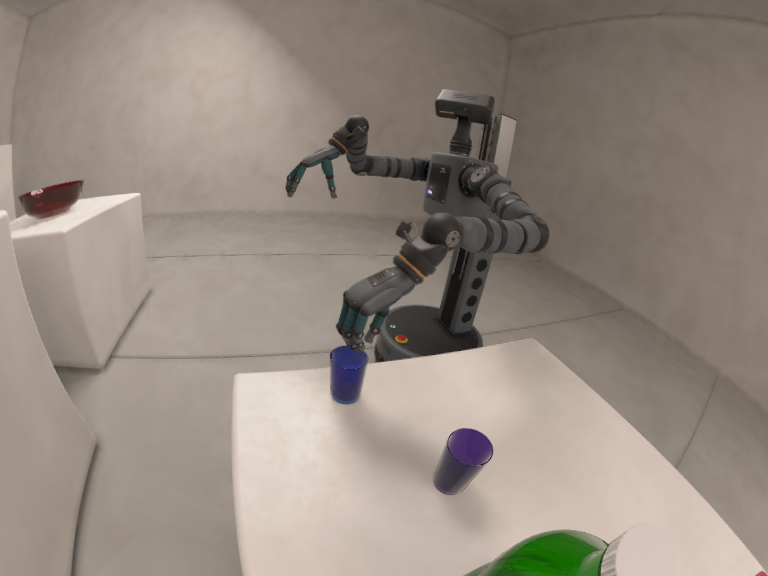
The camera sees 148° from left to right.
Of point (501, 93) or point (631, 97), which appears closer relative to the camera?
point (631, 97)

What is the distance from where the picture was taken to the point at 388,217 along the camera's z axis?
4.256 meters

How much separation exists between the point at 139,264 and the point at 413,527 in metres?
1.817

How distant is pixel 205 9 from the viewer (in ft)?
6.693

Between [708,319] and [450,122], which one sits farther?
[450,122]

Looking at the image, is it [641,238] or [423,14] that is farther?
[423,14]

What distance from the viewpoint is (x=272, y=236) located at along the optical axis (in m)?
2.763

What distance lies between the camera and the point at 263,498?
32.4 cm

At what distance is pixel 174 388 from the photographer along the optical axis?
0.913 meters

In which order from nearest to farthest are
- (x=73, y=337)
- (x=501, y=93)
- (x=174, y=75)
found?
(x=73, y=337)
(x=174, y=75)
(x=501, y=93)

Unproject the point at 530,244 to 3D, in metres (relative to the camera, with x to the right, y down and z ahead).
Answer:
(0.278, -0.082, 0.515)

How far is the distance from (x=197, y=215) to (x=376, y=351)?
3322mm

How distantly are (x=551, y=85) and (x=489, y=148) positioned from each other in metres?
3.705

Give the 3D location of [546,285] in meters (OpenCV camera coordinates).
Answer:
(1.611, -0.025, 2.660)

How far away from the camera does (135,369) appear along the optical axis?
0.924 metres

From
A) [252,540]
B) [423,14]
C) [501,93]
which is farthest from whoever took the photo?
[501,93]

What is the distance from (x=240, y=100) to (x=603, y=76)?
4432 mm

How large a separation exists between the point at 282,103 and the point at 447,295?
3.325 m

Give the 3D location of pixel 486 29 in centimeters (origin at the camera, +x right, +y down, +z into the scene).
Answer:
(162.9, -410.8, 328.0)

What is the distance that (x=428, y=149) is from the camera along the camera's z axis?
397.8 centimetres

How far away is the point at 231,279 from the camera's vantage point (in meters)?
1.813

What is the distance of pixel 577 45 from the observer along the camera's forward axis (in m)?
2.403

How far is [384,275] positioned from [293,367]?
2.952ft
